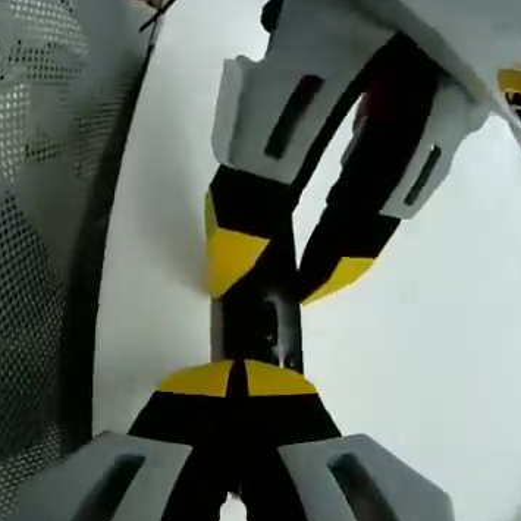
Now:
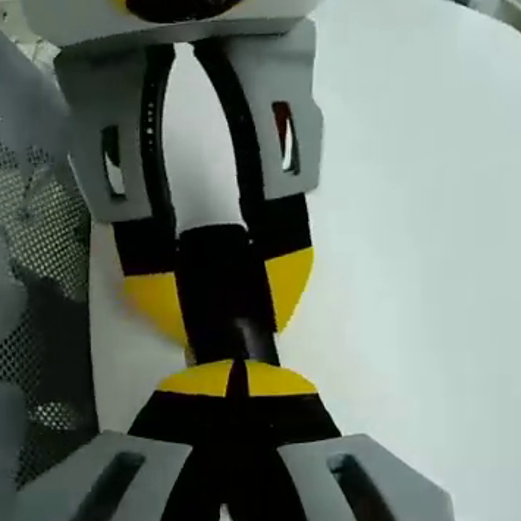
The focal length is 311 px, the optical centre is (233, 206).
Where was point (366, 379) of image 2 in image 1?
[349, 371]
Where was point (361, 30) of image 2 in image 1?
hidden
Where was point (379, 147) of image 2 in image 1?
hidden
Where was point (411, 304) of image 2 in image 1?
[390, 316]
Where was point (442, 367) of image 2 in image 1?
[401, 376]
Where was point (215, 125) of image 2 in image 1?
hidden
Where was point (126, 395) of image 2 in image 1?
[132, 352]
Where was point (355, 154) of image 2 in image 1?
hidden
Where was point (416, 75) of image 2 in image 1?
hidden
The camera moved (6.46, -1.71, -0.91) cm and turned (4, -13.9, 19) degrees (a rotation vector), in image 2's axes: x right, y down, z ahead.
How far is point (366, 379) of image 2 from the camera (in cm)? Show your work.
Match in image 1: (349, 371)
Lens distortion: too large to triangulate
Estimated depth ≈ 13.8 cm
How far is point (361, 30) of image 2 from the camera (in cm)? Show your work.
Match in image 1: hidden, so can't triangulate
Estimated depth ≈ 34.8 cm
